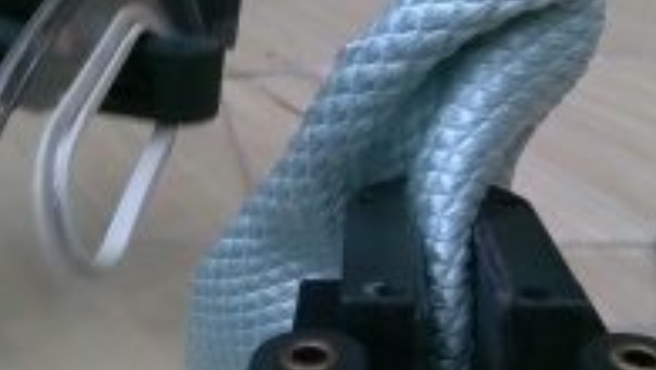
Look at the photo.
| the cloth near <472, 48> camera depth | 3.6 in |
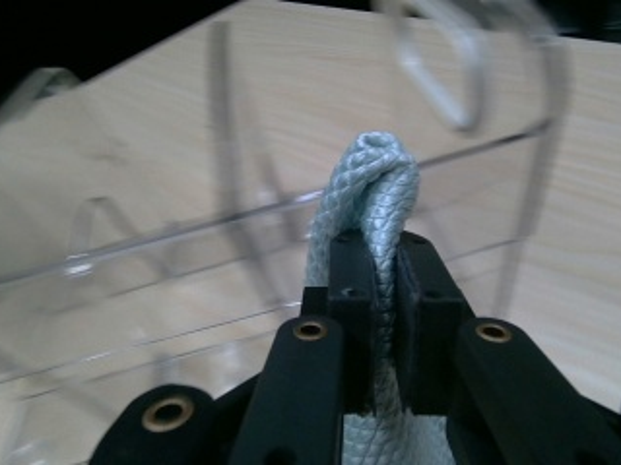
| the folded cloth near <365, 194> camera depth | 4.1 in |
